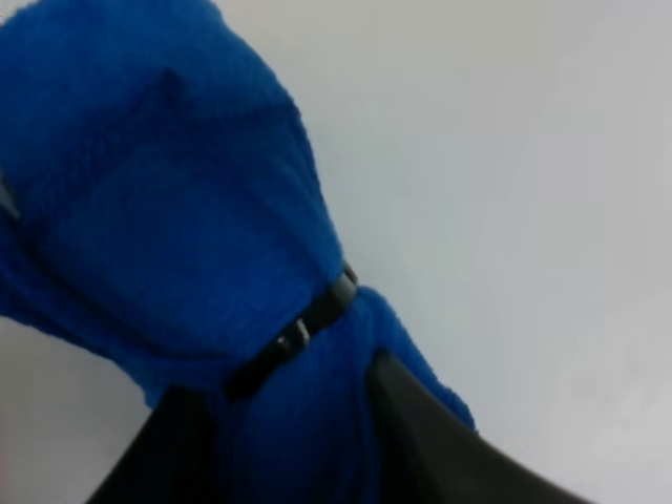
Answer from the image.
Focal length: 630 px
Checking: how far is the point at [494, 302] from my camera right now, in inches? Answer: 7.6
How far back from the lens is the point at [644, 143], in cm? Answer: 19.5
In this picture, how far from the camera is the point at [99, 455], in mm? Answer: 205
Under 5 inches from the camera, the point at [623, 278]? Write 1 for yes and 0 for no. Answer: 0
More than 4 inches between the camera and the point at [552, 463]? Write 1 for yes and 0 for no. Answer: 1
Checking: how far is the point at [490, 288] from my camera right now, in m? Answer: 0.194
